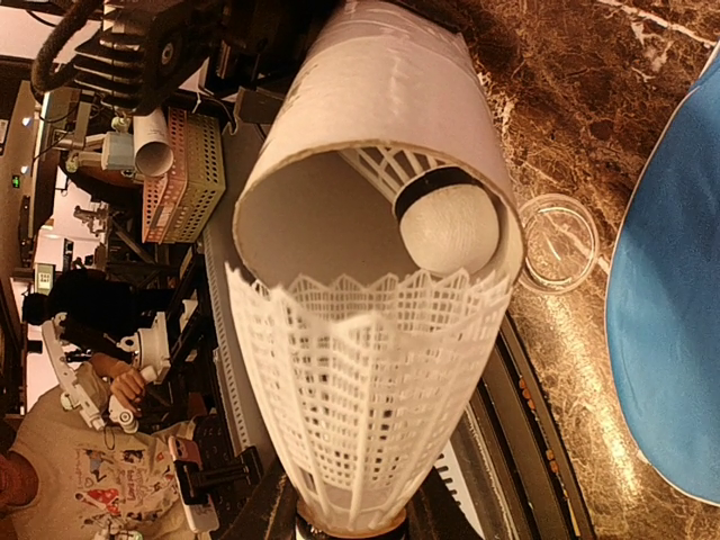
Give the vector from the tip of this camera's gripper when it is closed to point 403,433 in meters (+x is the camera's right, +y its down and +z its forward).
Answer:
(0.008, -0.027, -0.039)

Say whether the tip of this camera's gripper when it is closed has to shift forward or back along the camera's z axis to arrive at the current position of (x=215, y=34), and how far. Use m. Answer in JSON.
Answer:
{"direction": "forward", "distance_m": 0.022}

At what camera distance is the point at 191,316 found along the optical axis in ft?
2.320

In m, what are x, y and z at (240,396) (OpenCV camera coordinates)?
(-0.174, 0.200, 0.575)

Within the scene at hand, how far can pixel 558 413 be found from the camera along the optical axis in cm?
21.9

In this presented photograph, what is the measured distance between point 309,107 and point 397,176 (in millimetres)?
38

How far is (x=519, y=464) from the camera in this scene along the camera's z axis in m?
0.236

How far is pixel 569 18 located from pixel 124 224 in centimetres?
382.7

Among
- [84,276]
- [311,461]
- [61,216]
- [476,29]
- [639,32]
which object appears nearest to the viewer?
[311,461]

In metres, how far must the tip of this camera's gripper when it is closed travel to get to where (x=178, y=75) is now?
0.130

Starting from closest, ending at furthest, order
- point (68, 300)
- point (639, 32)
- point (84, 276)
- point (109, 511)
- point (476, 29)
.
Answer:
point (639, 32), point (476, 29), point (109, 511), point (68, 300), point (84, 276)

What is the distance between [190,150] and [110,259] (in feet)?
9.717

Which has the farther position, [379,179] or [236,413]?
[236,413]

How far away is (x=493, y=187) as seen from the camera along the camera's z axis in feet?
0.220

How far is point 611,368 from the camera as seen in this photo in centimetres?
19.6

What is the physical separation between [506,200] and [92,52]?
111 millimetres

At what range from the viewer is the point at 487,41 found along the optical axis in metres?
0.276

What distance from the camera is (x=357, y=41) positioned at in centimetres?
9.4

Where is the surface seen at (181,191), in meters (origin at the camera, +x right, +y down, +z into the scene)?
(-0.295, -0.138, 0.625)

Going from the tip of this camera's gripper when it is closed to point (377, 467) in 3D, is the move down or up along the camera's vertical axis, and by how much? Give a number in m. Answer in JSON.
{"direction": "up", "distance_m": 0.020}

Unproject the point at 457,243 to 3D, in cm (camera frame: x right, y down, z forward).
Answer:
(2.6, -0.7, 9.2)

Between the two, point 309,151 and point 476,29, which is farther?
point 476,29

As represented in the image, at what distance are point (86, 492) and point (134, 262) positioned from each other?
277.1cm

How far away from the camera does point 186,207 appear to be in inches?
26.29

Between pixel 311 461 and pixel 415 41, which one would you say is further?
pixel 415 41

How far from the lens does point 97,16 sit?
0.074 metres

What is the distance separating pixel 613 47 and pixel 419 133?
251 millimetres
